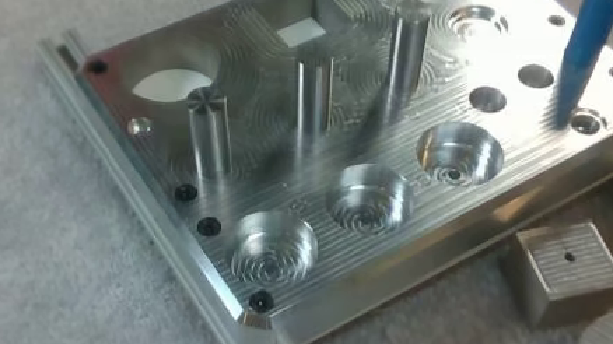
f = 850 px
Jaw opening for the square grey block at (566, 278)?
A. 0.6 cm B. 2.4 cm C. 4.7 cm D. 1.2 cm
C
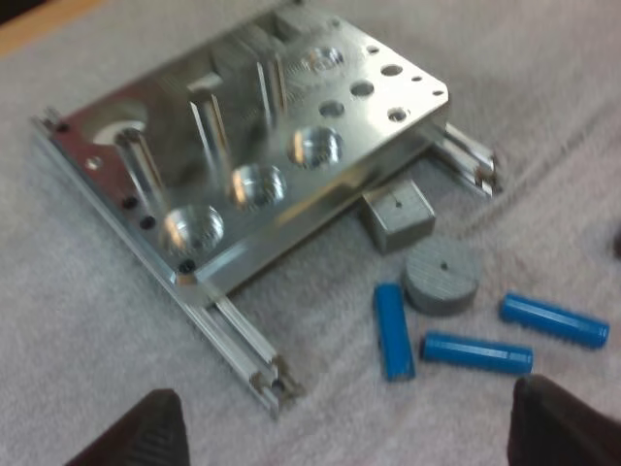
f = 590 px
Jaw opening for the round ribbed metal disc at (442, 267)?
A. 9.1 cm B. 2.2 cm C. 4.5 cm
C
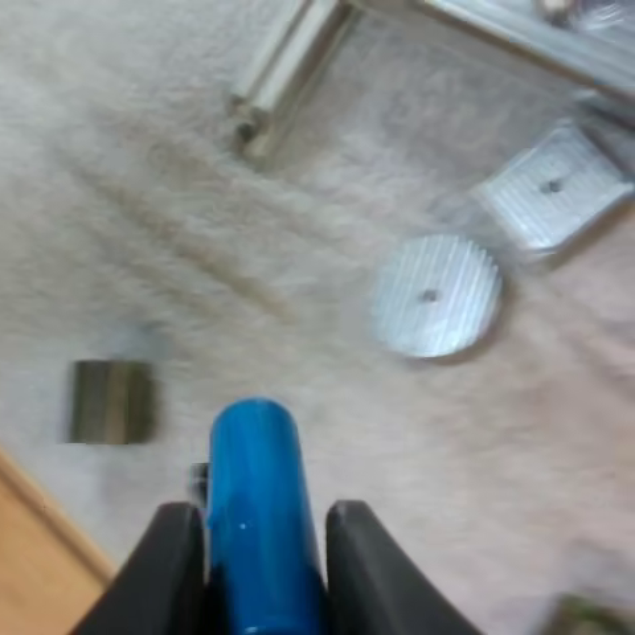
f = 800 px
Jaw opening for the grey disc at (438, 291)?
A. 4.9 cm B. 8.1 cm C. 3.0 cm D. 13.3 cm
A
